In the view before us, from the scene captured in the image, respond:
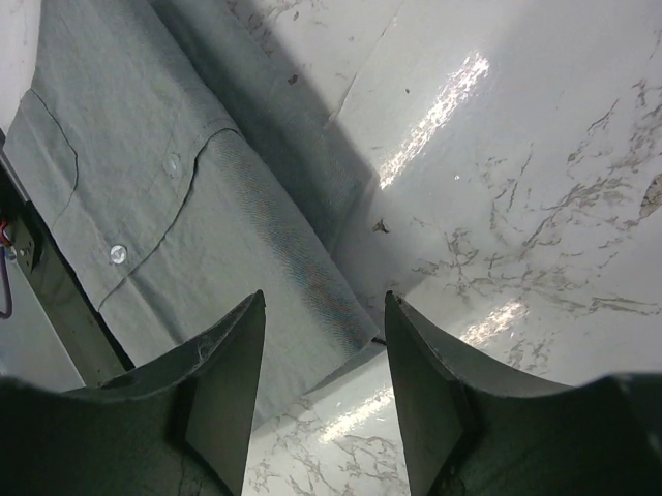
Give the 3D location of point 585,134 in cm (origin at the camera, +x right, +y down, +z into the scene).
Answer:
(8.4, -3.7, 13.0)

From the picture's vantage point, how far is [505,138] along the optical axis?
0.478 ft

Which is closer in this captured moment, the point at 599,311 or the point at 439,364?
the point at 439,364

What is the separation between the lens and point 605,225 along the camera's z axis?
0.134 m

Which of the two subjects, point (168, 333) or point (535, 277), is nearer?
point (535, 277)

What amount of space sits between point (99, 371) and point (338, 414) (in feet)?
1.119

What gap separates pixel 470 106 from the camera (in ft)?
0.494

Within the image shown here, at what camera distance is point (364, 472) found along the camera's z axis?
0.236 meters

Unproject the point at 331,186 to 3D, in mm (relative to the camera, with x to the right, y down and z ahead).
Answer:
(1, -28, 183)

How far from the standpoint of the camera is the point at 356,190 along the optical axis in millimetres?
183

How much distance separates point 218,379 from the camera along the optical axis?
0.087 m

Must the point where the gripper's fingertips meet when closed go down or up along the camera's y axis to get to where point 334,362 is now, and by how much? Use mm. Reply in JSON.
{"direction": "down", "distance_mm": 27}

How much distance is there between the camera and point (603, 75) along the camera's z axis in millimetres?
123

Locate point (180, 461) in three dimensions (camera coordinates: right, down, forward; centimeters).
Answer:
(-2.4, 3.5, 6.6)

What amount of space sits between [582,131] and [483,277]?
63mm

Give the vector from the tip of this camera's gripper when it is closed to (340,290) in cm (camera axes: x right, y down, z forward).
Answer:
(0.7, -0.3, 2.1)

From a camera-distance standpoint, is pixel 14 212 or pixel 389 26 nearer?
pixel 389 26

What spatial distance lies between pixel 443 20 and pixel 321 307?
120mm

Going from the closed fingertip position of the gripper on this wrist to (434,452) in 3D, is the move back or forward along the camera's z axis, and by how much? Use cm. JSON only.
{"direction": "back", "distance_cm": 6.7}

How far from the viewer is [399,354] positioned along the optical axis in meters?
0.119

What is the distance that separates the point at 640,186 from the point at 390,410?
0.494ft

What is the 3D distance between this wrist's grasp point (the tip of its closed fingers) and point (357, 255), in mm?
55

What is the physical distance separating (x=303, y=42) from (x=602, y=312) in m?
0.168

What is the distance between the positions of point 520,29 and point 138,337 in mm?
265

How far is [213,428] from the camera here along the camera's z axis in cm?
8.4

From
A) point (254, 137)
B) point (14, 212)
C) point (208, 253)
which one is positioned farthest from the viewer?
point (14, 212)

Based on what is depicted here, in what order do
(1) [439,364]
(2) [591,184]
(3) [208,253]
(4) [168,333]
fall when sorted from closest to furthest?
(1) [439,364]
(2) [591,184]
(3) [208,253]
(4) [168,333]
